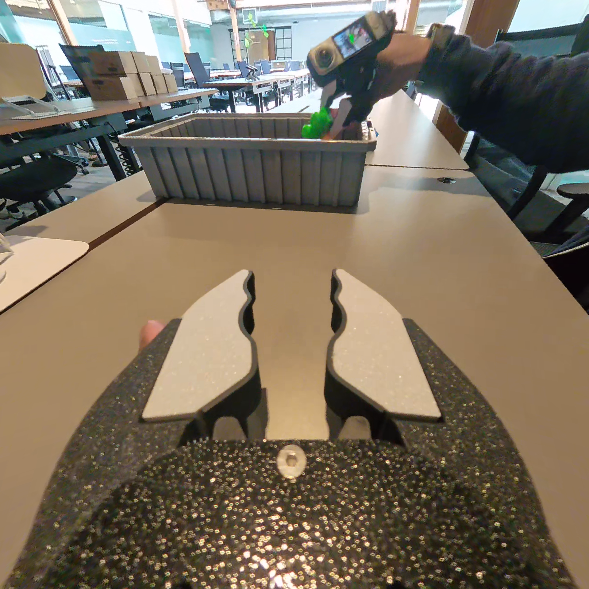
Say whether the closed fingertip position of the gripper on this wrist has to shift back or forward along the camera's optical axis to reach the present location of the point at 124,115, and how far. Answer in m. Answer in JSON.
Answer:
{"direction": "forward", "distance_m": 1.707}

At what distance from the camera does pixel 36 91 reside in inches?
52.70

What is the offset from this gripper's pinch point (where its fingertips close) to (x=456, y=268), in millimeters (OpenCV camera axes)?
(196, -20, 156)

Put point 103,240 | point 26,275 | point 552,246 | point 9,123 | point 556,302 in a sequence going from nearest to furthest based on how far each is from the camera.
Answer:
point 556,302, point 26,275, point 103,240, point 552,246, point 9,123

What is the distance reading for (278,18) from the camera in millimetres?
4971

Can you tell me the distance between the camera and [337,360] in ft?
0.247

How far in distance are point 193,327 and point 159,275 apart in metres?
0.248

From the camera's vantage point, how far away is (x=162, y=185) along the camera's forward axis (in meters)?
0.458

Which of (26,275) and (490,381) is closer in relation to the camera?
(490,381)

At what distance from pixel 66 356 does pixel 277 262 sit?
22.5cm

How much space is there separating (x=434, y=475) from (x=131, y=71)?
9.643ft

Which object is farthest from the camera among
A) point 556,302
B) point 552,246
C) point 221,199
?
point 552,246

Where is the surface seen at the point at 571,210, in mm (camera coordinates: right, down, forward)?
(882, -268, 788)

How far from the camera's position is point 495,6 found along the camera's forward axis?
107.9cm

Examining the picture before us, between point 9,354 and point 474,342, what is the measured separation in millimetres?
411

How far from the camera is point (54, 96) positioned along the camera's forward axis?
2624 millimetres

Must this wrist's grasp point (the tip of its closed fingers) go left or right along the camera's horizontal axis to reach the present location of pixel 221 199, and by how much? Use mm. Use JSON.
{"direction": "left", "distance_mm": 136}

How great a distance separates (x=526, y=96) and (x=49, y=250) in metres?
0.694

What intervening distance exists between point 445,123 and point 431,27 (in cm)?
134.6

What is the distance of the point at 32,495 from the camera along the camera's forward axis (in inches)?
5.74

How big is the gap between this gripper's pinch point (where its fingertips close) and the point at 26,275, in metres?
0.356

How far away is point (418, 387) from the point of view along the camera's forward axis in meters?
0.067

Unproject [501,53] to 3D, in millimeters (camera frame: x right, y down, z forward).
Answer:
(290, -337, 346)

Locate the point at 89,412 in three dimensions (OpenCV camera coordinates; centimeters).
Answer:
(-5.1, 2.9, 6.2)

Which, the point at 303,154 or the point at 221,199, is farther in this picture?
the point at 221,199

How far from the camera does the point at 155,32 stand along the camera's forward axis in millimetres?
4962

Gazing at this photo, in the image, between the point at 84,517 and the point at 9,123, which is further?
the point at 9,123
